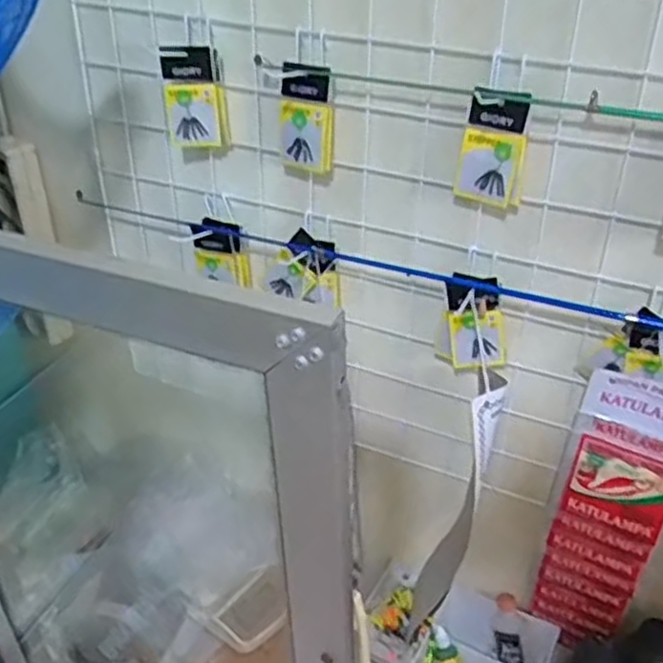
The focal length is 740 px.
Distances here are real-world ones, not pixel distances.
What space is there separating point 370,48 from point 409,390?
0.351m

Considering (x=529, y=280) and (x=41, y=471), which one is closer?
(x=529, y=280)

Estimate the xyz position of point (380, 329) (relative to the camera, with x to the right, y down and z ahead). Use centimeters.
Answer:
(5.2, -0.2, 78.3)

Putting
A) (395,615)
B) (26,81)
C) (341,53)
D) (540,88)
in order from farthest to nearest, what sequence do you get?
1. (395,615)
2. (26,81)
3. (341,53)
4. (540,88)

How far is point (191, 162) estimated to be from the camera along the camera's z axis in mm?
793

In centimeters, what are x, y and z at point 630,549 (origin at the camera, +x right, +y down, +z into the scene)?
(30.5, 22.3, 74.1)

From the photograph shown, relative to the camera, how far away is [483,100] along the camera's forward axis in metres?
0.607

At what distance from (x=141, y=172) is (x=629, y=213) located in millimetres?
512

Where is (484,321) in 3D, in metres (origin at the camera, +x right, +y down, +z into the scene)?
(0.146, -0.009, 0.700)

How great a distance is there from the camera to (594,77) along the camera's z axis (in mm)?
568

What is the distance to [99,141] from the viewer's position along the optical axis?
0.833 meters

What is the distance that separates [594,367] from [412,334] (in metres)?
0.184

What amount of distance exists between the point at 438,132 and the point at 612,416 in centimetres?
31.0

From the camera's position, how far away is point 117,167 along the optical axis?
0.840 metres

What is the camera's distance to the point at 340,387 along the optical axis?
0.890 feet

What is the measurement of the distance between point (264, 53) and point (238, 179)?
0.135m

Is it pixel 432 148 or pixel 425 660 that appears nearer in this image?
pixel 432 148

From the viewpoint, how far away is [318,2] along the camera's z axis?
2.130 feet

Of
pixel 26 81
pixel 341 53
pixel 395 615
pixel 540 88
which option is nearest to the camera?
pixel 540 88

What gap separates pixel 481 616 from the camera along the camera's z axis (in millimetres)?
919

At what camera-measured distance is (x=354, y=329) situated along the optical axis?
80.0 cm

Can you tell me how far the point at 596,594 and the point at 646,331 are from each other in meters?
0.338

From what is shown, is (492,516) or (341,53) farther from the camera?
(492,516)
